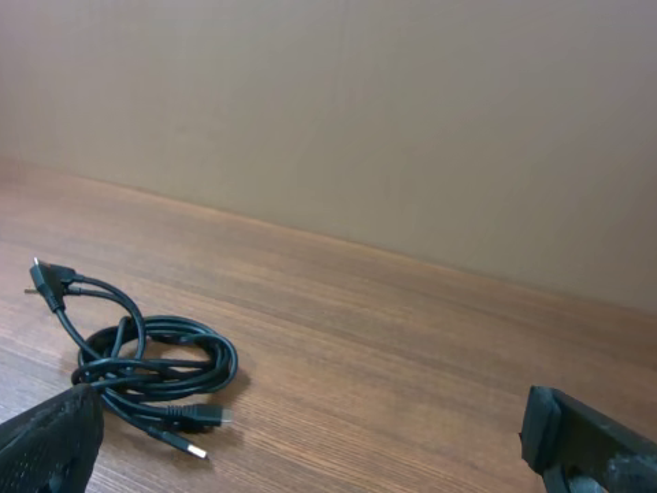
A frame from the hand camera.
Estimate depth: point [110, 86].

27.0 in from the camera.

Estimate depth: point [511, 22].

19.5 in from the camera.

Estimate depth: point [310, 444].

12.5 in from the camera.

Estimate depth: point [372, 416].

13.7 in from the camera.

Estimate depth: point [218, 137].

26.1 in from the camera.

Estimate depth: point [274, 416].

13.2 in from the camera.

